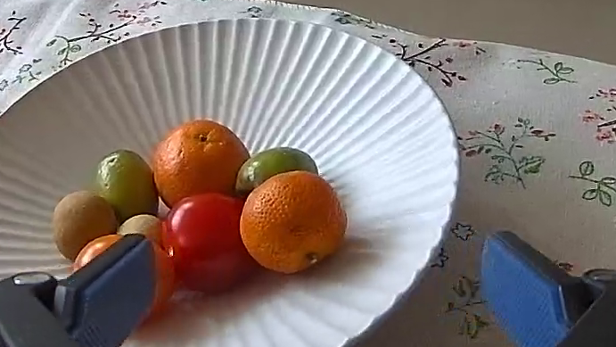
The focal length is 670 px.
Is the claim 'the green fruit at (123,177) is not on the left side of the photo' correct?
no
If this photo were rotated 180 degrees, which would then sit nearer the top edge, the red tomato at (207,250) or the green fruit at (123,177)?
the red tomato
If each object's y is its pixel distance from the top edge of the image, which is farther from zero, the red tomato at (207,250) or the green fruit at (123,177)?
the red tomato
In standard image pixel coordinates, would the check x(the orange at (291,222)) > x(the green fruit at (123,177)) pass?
yes
